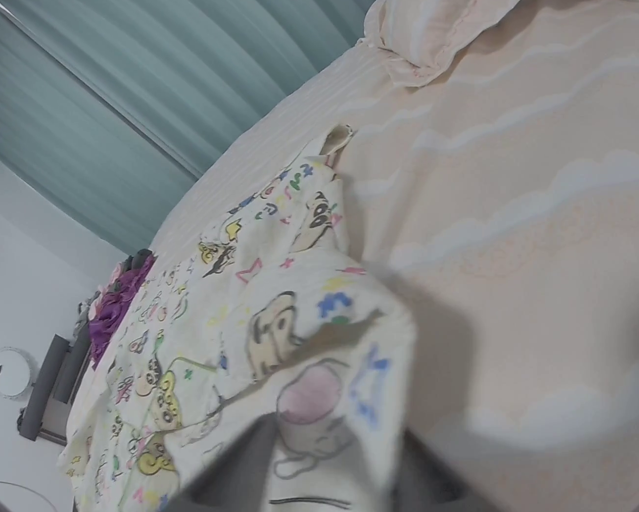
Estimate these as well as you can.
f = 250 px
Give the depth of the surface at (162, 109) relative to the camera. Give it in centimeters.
130.8
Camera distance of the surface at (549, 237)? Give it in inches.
2.9
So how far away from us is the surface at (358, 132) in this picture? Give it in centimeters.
22.3
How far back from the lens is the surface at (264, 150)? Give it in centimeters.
48.0
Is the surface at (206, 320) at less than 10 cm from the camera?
no
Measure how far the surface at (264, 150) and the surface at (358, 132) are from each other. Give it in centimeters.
30.8
